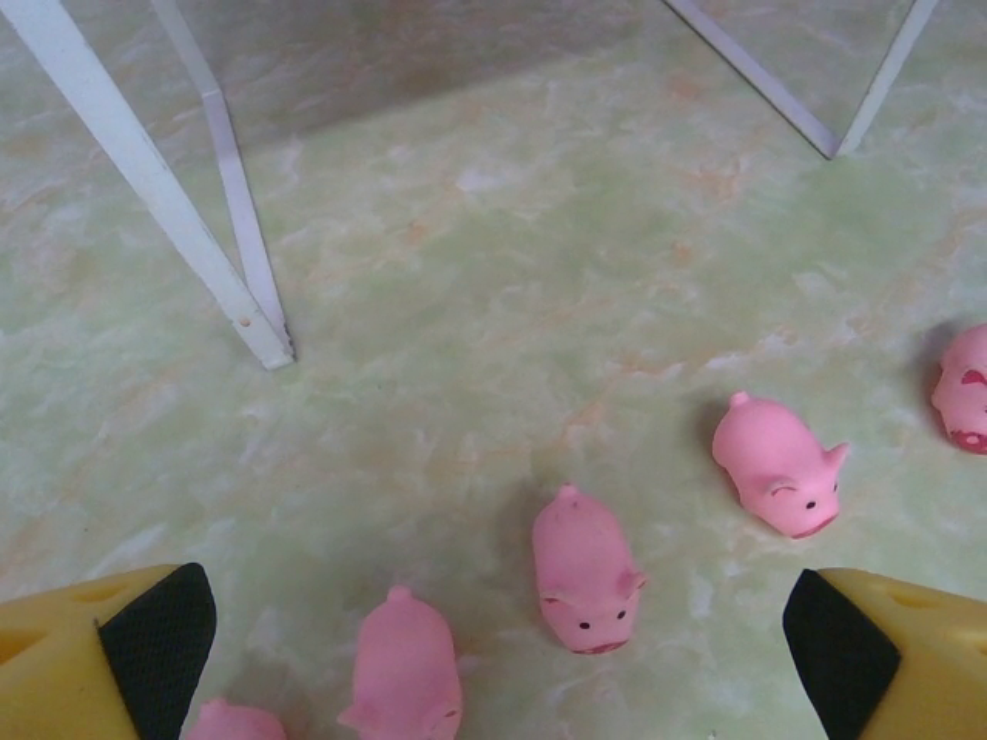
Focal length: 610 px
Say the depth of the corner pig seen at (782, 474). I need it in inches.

~7.5 inches.

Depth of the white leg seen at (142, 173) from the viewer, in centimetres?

~16.3 centimetres.

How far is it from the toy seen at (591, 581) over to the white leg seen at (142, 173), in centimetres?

~17.0 centimetres.

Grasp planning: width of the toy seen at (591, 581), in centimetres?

~3.1 centimetres.

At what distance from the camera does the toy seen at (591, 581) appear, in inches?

~7.0 inches.

